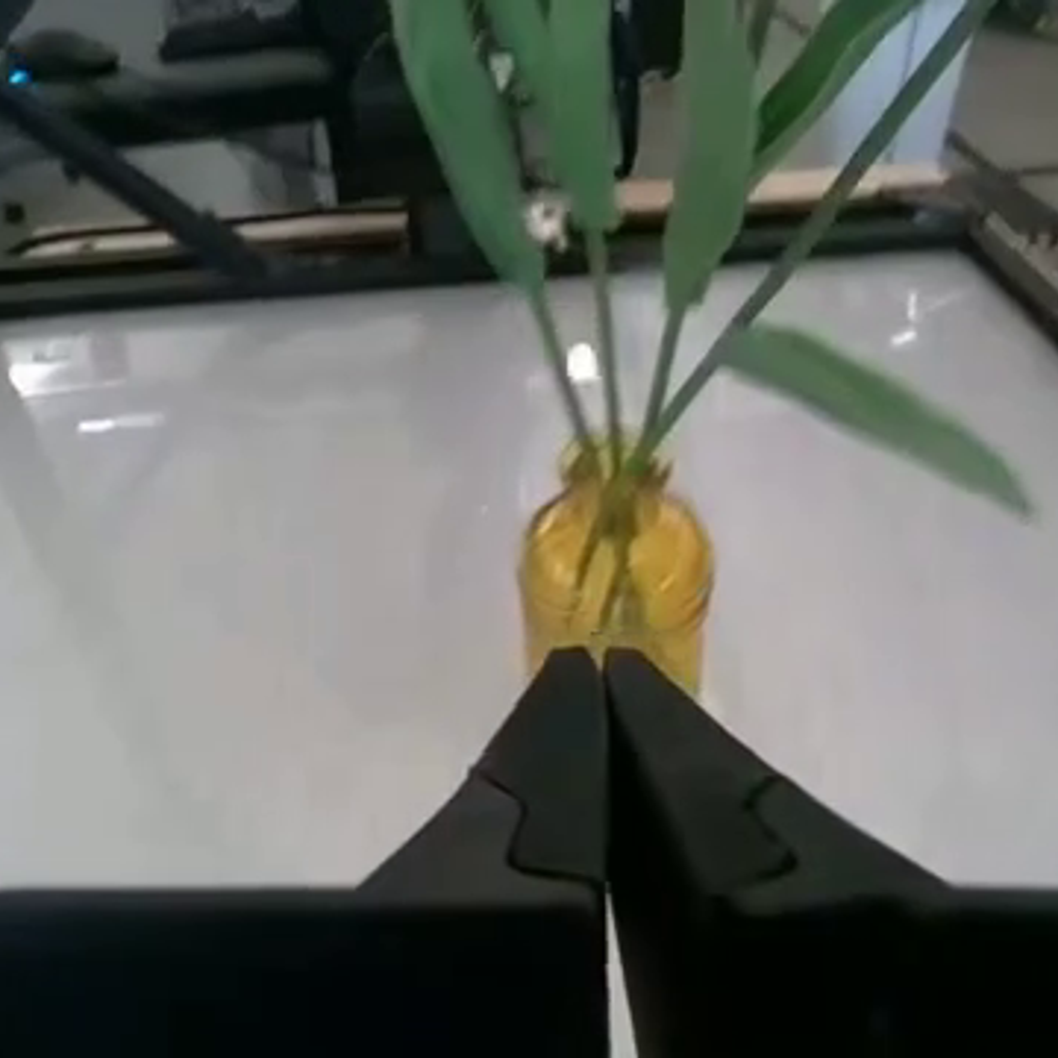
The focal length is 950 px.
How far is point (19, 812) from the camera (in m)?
0.354
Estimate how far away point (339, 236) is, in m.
0.750
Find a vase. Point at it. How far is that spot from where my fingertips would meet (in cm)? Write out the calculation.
Where the fingertips would meet: pixel (602, 696), depth ≈ 10.9 cm
Vase: pixel (618, 527), depth ≈ 28.7 cm
Ahead = object depth − fingertip depth = 28.7 − 10.9 = 17.8 cm
Right of the fingertips ≈ 2.2 cm
Down from the fingertips ≈ -2.1 cm
Total distance = √(ahead² + right² + down²) = √(17.8² + 2.2² + (-2.1)²) = 18.1 cm
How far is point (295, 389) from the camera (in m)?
0.589
